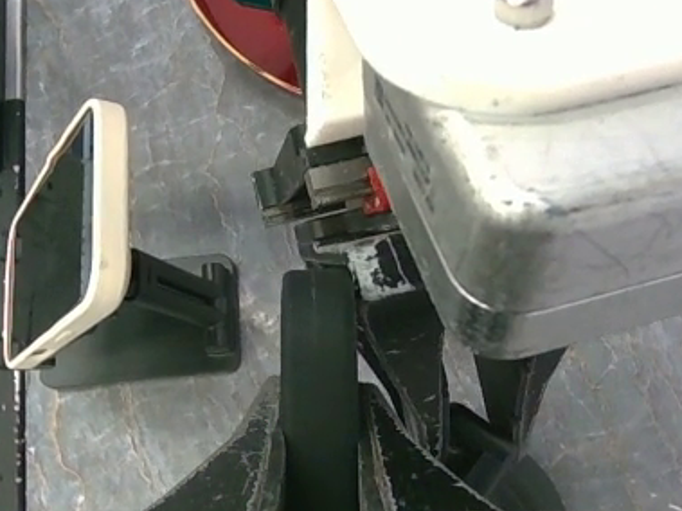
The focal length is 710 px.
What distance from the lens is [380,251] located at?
0.386ft

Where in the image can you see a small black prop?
(152, 313)

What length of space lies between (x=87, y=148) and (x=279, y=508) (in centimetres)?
18.6

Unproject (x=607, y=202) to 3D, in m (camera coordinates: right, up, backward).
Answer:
(0.022, 0.004, -0.058)

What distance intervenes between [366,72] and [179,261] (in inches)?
13.38

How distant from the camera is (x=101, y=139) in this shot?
0.23 meters

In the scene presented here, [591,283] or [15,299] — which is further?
[15,299]

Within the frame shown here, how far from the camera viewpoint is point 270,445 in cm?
10.7

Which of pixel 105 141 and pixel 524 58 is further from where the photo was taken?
pixel 105 141

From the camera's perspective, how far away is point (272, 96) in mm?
451

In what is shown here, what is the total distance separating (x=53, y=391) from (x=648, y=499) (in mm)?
337

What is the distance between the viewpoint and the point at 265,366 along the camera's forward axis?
399 millimetres

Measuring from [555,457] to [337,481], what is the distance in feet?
1.01

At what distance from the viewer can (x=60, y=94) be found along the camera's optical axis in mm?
459

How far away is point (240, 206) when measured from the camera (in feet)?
1.41

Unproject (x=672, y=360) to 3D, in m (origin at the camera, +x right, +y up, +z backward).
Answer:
(0.186, -0.059, -0.391)

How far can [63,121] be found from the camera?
0.45m

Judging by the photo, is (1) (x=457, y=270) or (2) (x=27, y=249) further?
(2) (x=27, y=249)
